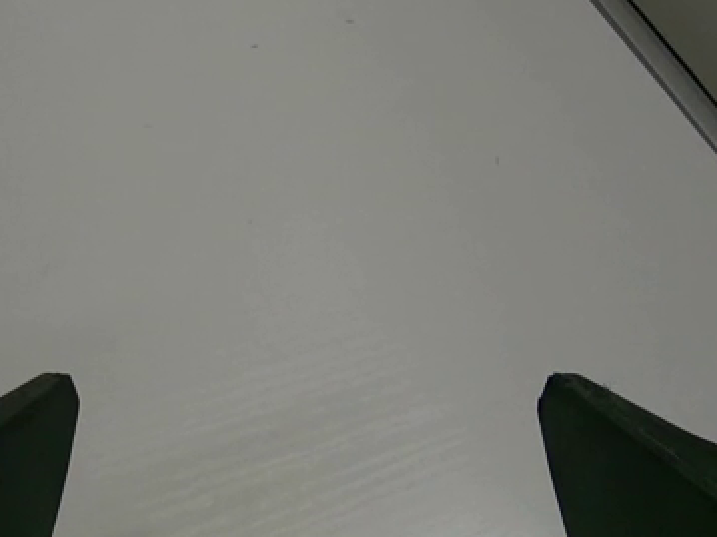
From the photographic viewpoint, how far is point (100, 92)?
1.047 ft

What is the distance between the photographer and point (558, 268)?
11.79 inches

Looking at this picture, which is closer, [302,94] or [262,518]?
[262,518]

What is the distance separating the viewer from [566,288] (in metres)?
0.294

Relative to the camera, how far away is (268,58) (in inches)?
13.50

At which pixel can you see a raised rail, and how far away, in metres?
[700,96], 0.399 metres

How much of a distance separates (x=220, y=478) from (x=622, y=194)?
19.7 cm

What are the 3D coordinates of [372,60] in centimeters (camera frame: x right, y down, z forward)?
(0.6, -9.2, 35.1)

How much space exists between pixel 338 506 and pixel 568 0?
0.280m

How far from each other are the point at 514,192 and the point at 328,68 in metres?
0.098

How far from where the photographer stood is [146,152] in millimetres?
304

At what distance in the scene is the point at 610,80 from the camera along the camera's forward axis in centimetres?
36.4

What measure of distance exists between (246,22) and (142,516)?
0.223 metres

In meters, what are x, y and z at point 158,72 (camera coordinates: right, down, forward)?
(-0.085, -0.083, 0.330)

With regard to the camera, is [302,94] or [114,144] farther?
[302,94]

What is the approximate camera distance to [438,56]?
358 millimetres

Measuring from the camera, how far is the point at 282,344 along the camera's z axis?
266mm

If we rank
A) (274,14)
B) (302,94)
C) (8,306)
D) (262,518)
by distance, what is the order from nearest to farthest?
1. (262,518)
2. (8,306)
3. (302,94)
4. (274,14)
